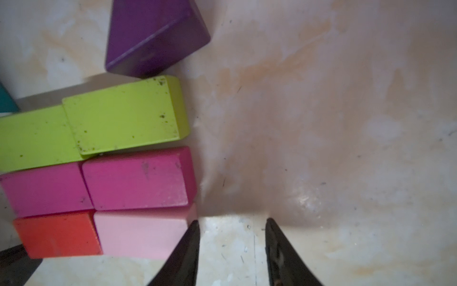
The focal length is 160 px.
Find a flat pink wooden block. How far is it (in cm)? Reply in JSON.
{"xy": [141, 235], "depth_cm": 9.7}
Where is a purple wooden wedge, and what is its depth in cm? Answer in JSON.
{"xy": [153, 37], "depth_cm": 5.9}
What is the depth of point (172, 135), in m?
0.08
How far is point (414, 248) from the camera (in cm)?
9.5
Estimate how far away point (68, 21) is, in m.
0.09
